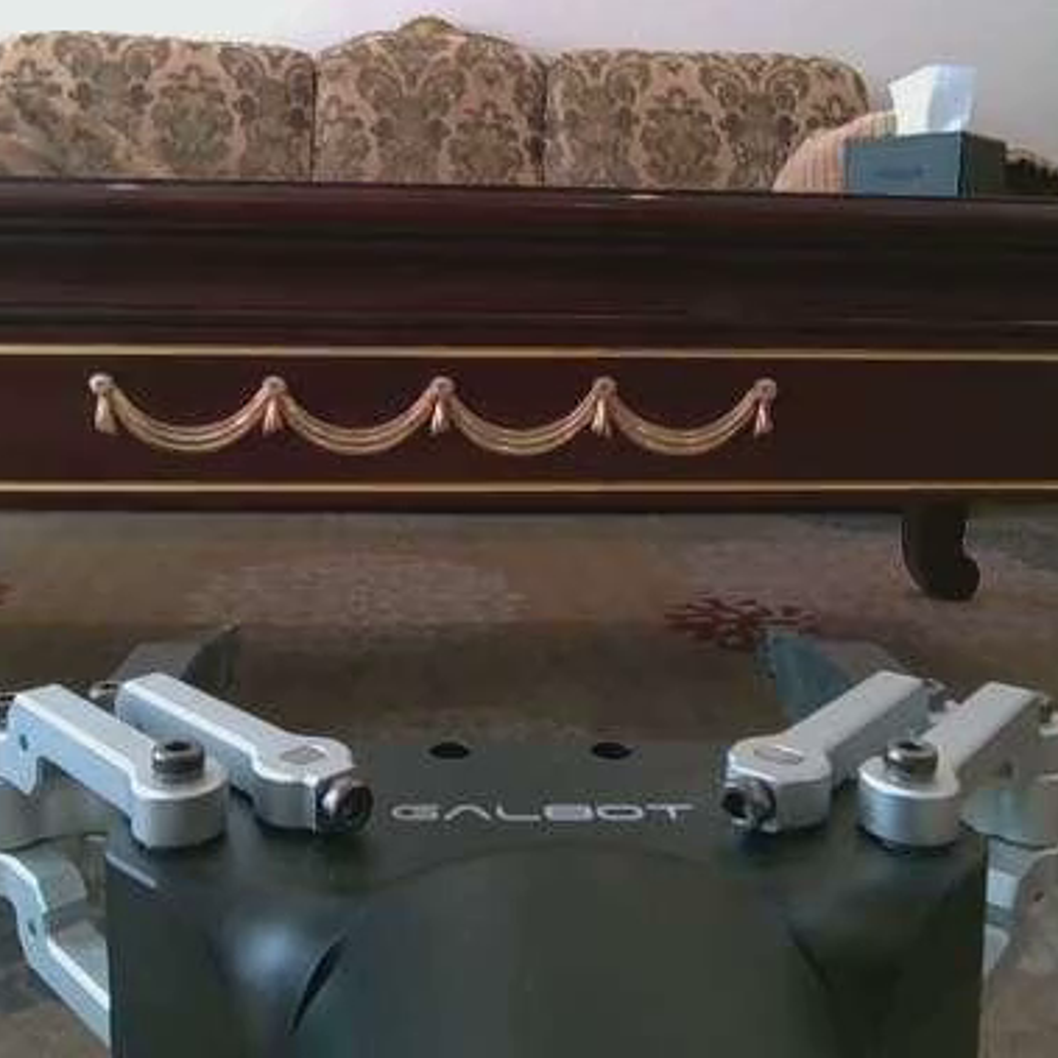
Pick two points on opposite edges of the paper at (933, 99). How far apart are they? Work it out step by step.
Physical size ≈ 8.1 cm
Opposite edges: (891, 99), (972, 99)
Size in the image = 972 - 891 = 81 px
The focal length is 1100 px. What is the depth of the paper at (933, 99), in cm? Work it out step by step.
Distance = focal length × physical size / size in the image = 1100 × 8.1 / 81 = 110.0 cm
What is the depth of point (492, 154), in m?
2.469
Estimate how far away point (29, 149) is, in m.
1.980
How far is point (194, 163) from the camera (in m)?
2.393
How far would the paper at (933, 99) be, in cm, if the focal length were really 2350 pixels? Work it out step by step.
Distance = focal length × physical size / size in the image = 2350 × 8.1 / 81 = 235.0 cm
